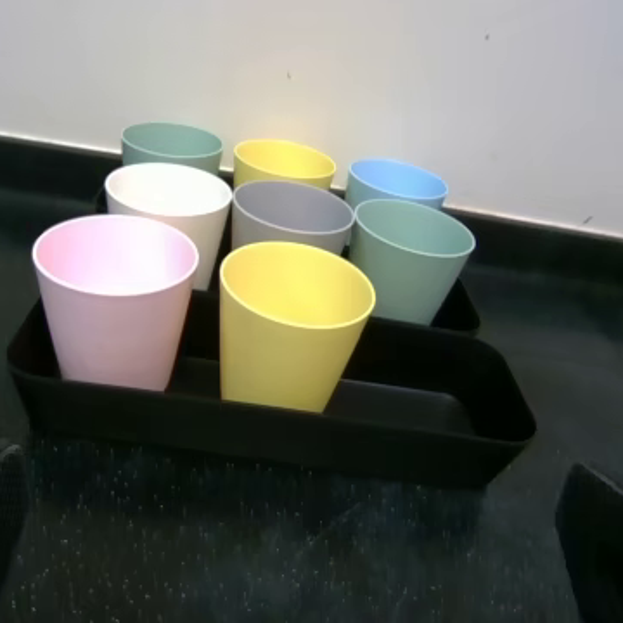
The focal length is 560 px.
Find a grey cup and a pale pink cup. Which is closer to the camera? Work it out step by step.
Grey cup: pixel (284, 210), depth ≈ 39.3 cm
Pale pink cup: pixel (115, 262), depth ≈ 31.3 cm
Depths: 31.3 < 39.3
Answer: pale pink cup
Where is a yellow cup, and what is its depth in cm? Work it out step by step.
Pixel: (296, 291)
Opposite edges: (280, 405), (303, 244)
Size in the image = √((303 - 280)² + (405 - 244)²) = 163 px
True size ≈ 9.1 cm
Depth = focal length · true size / size in the image = 560 · 9.1 / 163 = 31.3 cm
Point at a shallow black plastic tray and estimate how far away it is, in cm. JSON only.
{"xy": [454, 416], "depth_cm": 34.8}
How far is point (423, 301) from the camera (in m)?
0.36
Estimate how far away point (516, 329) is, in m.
0.45
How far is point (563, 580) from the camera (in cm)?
26.6
